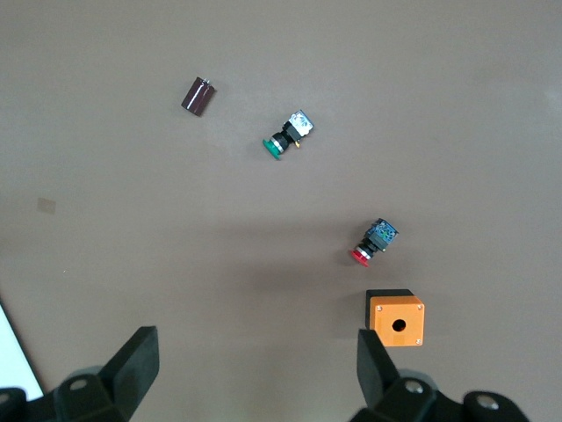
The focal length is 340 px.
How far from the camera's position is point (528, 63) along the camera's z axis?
525 millimetres

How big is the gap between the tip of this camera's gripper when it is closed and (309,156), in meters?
0.418

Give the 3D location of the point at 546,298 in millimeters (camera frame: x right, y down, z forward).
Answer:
(457, 149, 584)

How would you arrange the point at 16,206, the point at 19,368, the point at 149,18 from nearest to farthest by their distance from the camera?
the point at 149,18 → the point at 16,206 → the point at 19,368

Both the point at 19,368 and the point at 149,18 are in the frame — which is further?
the point at 19,368

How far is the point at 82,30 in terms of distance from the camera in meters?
0.523

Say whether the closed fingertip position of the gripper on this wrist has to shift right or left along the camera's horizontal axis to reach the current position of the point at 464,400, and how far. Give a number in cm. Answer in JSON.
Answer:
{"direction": "right", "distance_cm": 6.4}

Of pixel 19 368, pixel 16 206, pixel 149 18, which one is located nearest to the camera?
pixel 149 18

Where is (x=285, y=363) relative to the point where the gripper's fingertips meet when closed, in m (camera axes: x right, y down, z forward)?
(0.015, 0.211, 0.444)

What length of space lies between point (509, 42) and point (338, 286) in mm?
470

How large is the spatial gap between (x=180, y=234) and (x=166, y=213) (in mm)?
42

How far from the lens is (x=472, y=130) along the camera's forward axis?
1.777 ft

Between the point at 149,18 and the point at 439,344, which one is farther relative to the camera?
the point at 439,344

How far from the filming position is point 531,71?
1.728 ft

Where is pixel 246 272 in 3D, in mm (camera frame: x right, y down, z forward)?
(-63, 102, 582)

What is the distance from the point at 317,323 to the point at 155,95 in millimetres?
467

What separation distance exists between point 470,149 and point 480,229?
0.439 ft

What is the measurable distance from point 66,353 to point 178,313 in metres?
0.224

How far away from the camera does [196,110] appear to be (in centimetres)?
52.3

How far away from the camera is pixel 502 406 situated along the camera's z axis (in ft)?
0.305

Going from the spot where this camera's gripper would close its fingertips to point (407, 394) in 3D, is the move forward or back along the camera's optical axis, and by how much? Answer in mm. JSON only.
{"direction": "back", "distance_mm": 62}

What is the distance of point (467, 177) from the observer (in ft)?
1.815

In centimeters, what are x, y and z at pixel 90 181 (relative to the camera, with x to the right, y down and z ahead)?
(-31.9, -5.1, 56.0)

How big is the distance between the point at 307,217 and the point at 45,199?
1.448 ft

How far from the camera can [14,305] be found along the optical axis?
23.43 inches

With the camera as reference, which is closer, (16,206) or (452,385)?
(16,206)

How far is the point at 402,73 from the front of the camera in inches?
20.82
